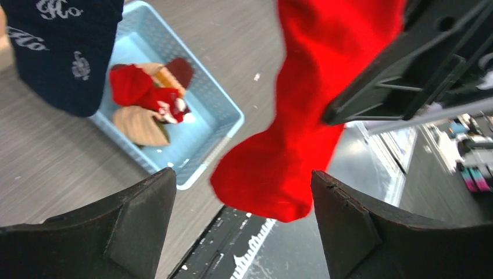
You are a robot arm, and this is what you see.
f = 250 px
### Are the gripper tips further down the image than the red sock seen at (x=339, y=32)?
yes

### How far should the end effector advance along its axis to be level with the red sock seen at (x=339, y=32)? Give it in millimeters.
45

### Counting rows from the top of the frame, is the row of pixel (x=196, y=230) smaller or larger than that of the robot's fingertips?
larger

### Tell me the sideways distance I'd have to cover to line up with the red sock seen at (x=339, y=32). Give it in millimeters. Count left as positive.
-51

